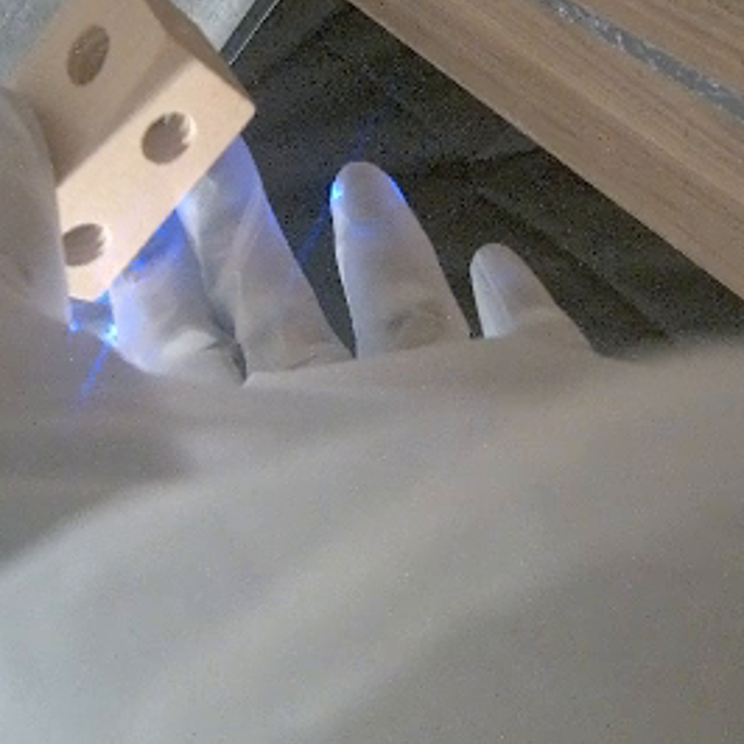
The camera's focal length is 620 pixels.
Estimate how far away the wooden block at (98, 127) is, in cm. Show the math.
Physical size: about 4.4 cm
Edge pixels: (20, 62), (181, 197)
Apparent size = sqrt((181 - 20)^2 + (197 - 62)^2) = 210 px
Distance from the camera = focal length * physical size / apparent size = 620 * 4.4 / 210 = 13.0 cm
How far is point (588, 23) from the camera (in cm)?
29.3
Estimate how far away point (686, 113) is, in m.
0.290
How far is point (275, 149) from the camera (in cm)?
73.4
